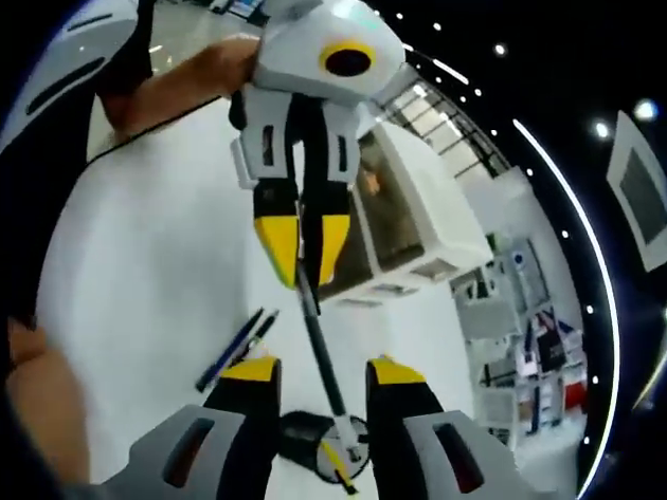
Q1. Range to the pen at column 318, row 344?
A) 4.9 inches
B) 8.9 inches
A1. A

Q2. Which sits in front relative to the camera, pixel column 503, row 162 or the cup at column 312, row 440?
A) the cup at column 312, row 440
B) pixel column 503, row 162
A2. A

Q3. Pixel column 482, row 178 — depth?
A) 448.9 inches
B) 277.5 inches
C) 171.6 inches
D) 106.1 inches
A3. C

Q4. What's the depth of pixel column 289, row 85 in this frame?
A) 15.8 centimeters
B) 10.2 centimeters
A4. B

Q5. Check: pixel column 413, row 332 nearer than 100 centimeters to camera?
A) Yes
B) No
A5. A

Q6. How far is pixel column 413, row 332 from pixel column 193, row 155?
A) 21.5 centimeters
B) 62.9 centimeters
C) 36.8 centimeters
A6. B

